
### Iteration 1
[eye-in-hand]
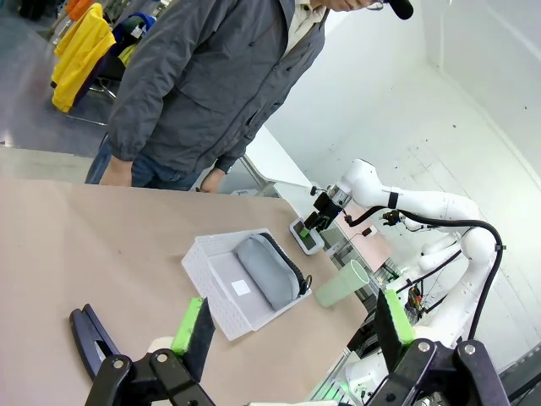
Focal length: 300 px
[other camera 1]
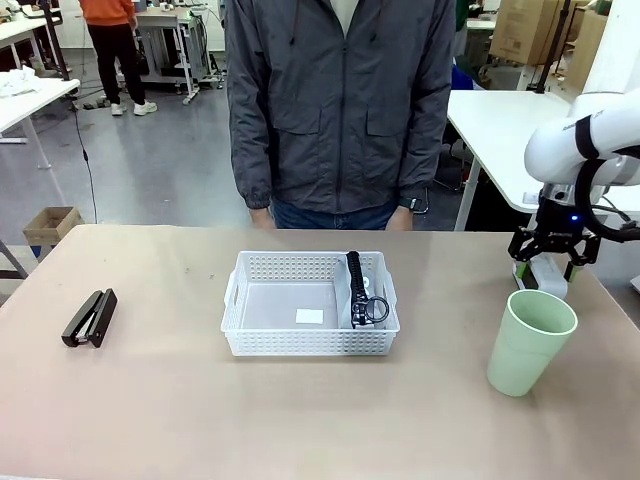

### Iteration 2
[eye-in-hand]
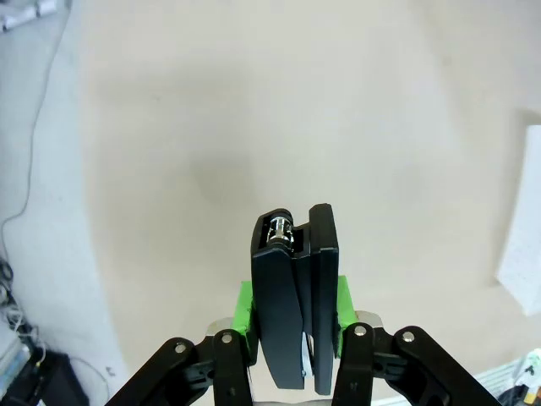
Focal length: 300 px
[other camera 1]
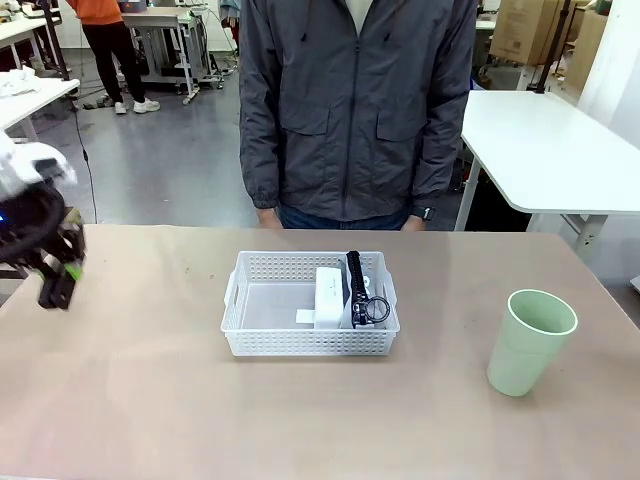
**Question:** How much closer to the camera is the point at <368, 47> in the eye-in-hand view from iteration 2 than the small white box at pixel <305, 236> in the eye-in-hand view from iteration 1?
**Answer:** 87.3 cm.

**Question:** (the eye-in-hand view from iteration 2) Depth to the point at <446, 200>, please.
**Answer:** 27.4 cm.

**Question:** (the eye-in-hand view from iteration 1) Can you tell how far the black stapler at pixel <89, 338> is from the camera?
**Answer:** 33.9 cm.

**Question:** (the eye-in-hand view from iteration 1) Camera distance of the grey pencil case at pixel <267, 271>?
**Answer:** 69.9 cm.

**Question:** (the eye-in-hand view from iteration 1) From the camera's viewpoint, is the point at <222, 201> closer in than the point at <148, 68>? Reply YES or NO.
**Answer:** NO.

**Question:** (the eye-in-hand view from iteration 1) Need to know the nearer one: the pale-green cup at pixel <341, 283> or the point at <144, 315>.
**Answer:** The point at <144, 315>.

